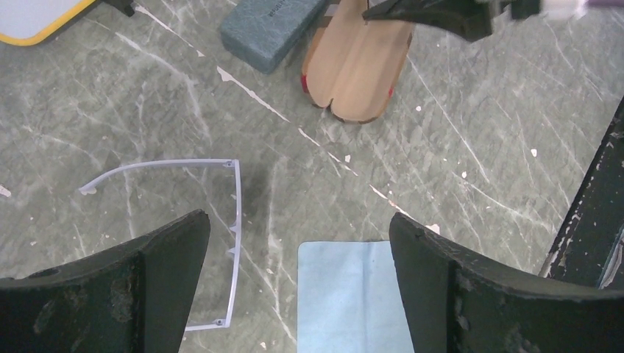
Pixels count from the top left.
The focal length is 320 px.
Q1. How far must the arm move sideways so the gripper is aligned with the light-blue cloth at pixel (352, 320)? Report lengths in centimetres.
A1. 4.7 centimetres to the right

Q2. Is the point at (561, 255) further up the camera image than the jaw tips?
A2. no

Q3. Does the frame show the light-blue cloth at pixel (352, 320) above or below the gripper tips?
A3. below

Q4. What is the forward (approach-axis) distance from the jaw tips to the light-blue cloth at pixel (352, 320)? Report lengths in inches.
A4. around 0.4 inches

